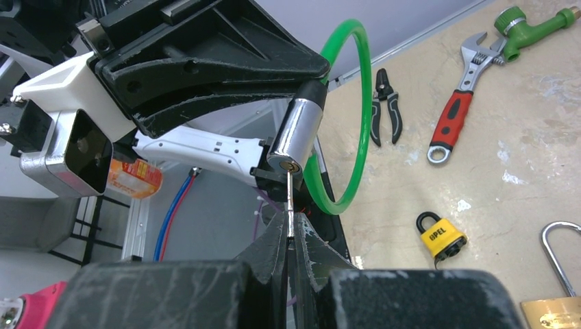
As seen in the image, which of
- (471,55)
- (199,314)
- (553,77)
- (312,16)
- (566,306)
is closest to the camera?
(199,314)

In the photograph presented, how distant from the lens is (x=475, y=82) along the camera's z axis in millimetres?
476

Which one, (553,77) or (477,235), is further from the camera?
(553,77)

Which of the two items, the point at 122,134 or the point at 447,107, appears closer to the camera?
the point at 122,134

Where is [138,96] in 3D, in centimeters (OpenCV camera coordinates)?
(-8.9, -4.0, 16.6)

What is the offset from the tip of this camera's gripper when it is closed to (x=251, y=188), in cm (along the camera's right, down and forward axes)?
(-9.3, 1.7, 48.1)

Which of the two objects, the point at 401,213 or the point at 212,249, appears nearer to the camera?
the point at 401,213

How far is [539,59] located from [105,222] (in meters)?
2.93

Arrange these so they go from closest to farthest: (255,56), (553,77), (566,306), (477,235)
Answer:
(255,56)
(566,306)
(477,235)
(553,77)

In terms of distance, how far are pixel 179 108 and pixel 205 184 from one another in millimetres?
554

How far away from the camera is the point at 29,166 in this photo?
0.15m

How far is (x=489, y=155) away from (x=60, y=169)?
485 mm

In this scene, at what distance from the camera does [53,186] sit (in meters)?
0.17

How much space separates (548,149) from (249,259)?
467 mm

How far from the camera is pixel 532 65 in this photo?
448mm

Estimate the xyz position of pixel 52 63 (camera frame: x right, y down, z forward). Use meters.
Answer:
(-0.207, -0.089, 0.249)

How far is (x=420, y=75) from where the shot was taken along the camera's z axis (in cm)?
54.7

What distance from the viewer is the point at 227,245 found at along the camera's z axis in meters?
0.59

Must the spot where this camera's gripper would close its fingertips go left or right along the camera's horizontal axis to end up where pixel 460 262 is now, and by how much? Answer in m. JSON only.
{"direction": "right", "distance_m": 0.216}

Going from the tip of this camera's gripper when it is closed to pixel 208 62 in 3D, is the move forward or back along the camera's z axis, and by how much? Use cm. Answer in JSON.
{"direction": "forward", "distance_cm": 1.9}

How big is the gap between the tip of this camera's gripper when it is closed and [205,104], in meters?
0.10

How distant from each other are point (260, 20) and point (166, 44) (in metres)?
0.06

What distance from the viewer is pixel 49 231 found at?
1.99 metres

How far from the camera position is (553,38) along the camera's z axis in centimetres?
45.1

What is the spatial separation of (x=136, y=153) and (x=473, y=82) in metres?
0.54

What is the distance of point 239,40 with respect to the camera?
0.18 metres

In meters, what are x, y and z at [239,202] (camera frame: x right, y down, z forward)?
(-0.120, 0.072, 0.630)
